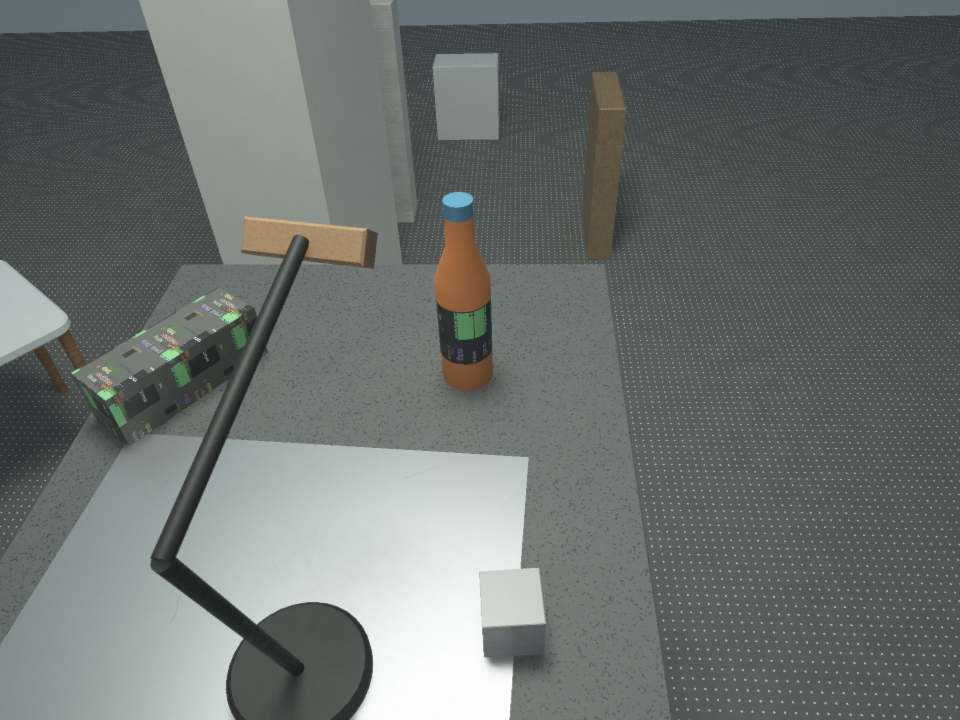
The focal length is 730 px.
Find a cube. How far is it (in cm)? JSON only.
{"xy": [512, 612], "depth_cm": 57.8}
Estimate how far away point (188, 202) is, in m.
2.986
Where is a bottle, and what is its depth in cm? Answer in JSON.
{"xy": [463, 300], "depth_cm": 75.6}
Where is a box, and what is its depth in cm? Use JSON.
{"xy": [167, 365], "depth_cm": 78.9}
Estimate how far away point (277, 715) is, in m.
0.556
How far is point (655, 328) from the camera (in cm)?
229.1
